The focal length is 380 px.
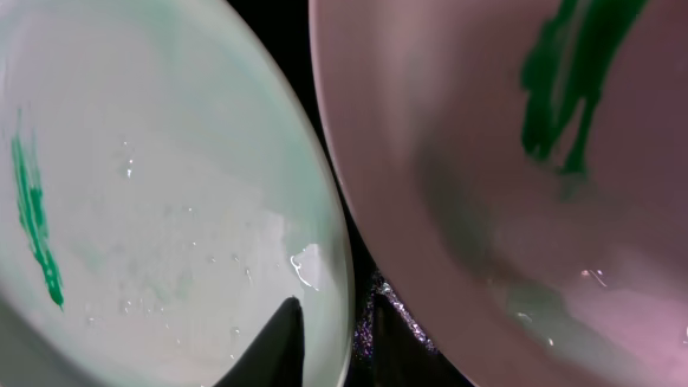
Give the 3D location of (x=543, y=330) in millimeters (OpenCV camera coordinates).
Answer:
(46, 32, 91)

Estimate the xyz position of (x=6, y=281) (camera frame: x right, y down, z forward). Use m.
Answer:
(-0.142, 0.037, 0.155)

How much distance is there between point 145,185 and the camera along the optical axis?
4.55 inches

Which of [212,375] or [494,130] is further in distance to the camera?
[212,375]

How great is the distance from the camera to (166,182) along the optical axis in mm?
113

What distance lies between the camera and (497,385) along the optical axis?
0.085 meters

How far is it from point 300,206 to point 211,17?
51 mm

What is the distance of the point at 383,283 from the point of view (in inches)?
3.91

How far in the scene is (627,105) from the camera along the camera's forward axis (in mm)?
75

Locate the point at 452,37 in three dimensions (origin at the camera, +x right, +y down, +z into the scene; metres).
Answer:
(0.021, -0.030, 0.074)

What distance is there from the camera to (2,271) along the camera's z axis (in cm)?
15.4

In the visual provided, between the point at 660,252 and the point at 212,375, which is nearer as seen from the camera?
the point at 660,252

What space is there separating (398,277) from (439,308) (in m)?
0.012

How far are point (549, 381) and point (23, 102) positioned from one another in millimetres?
172

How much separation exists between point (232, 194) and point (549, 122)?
3.13 inches

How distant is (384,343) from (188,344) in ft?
0.299

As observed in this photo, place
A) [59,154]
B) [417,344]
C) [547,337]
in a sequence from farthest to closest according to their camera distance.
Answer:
[59,154]
[547,337]
[417,344]

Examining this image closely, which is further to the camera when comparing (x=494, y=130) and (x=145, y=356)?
(x=145, y=356)

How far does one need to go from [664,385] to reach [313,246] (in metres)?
0.084

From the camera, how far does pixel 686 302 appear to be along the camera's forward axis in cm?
8.2

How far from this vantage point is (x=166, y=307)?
13.1 centimetres

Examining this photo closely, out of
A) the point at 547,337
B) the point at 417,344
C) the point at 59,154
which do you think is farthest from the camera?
the point at 59,154

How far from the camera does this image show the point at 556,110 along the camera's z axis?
7.8 centimetres
